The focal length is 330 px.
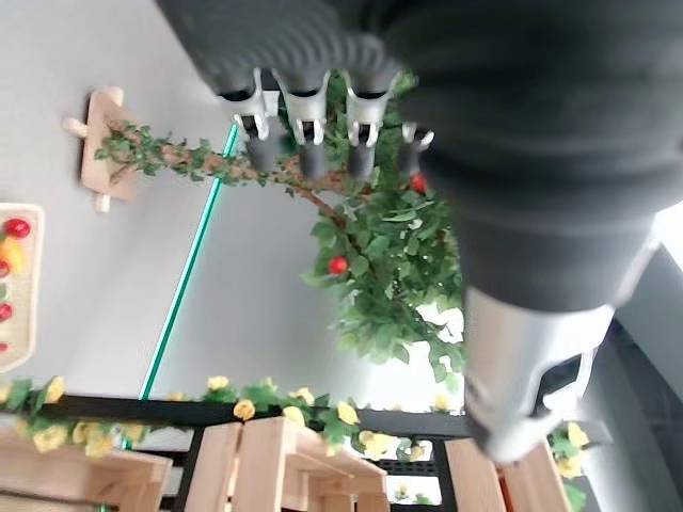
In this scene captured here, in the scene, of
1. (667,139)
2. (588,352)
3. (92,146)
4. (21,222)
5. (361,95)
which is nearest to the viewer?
(667,139)

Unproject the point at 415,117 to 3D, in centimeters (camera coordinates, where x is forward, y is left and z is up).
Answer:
(6.5, -1.2, 3.1)

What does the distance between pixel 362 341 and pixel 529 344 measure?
1.854 feet

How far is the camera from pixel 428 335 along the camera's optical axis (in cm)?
64.2

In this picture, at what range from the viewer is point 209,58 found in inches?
3.00

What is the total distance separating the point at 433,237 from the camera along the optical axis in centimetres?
69.0

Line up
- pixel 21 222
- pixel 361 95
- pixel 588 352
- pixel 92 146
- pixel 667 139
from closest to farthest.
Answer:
pixel 667 139
pixel 588 352
pixel 361 95
pixel 21 222
pixel 92 146

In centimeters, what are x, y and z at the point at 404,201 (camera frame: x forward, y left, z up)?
(64.1, -10.3, 14.4)

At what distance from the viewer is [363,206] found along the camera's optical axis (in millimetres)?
736

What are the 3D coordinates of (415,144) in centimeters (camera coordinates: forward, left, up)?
(12.7, -2.4, 5.0)

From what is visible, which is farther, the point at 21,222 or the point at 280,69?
the point at 21,222

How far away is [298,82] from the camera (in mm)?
115

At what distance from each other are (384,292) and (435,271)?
12.4cm

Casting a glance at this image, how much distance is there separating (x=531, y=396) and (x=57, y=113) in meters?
0.895

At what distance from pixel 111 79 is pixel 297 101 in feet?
3.040

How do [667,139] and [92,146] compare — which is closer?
[667,139]

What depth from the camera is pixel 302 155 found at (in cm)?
16.8

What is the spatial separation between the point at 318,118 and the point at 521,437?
139 millimetres

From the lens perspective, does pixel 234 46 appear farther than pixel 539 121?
Yes

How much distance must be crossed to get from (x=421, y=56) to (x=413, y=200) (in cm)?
57.4

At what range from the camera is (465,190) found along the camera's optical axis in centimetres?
6.1

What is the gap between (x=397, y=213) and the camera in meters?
0.652

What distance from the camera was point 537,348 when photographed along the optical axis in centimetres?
6.7
